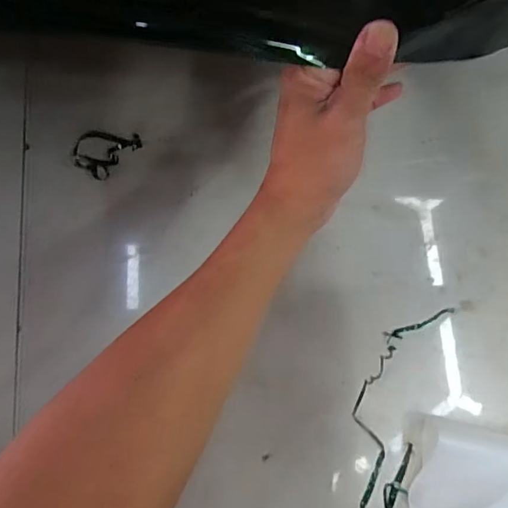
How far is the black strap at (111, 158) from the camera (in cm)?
49.7
